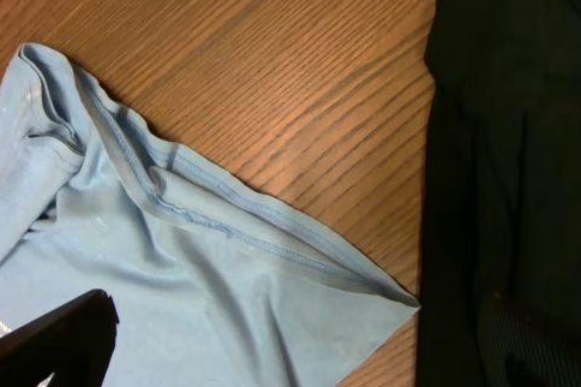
Along the gripper's pointing direction, the long black garment at pixel (x=540, y=135) lies ahead of the fingertips by 166mm.
Lining my fingers up with the long black garment at pixel (x=540, y=135) takes a sideways move of 157mm to the right.
